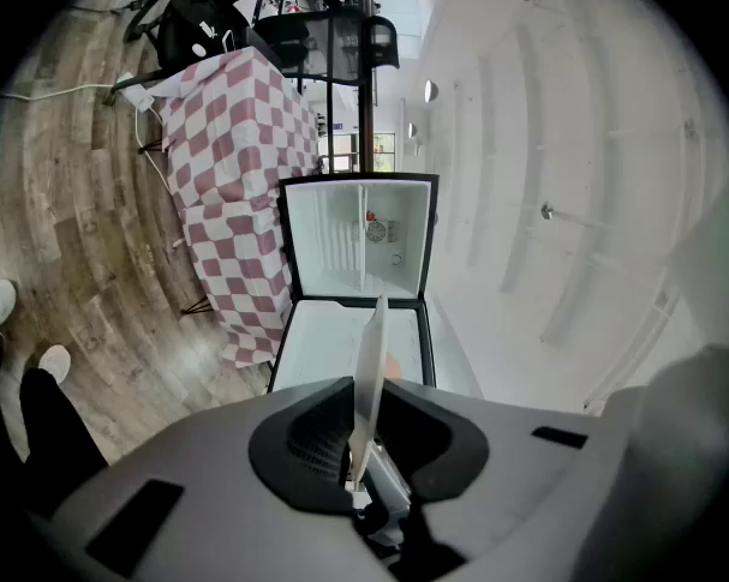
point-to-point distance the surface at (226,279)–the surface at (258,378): 51 inches
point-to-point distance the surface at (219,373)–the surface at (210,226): 43 inches
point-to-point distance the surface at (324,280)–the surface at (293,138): 22 inches
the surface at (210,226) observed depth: 17 inches
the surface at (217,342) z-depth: 40 inches
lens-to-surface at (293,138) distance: 21 inches
